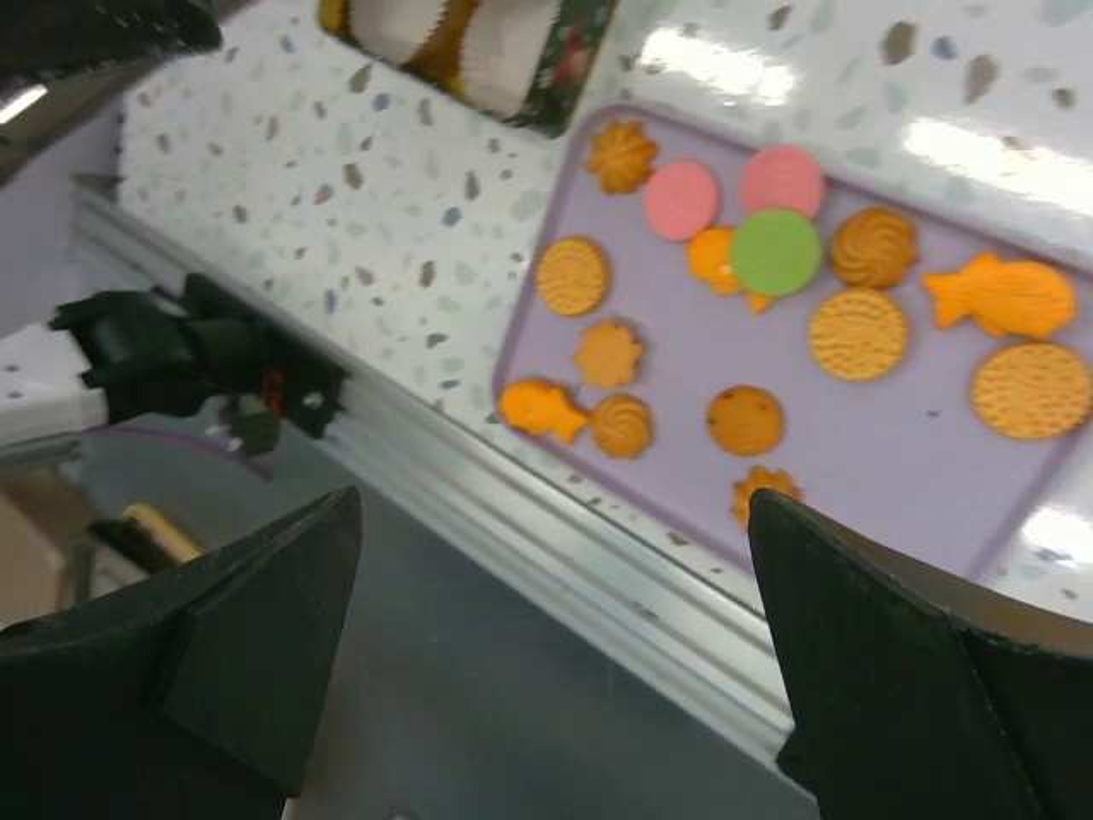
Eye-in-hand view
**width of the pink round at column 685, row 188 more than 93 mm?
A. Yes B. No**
B

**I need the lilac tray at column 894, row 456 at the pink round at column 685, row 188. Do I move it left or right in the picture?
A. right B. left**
B

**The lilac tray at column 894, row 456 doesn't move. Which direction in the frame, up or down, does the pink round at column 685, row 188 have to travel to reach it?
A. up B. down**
B

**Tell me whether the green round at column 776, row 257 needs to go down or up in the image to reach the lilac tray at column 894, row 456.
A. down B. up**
A

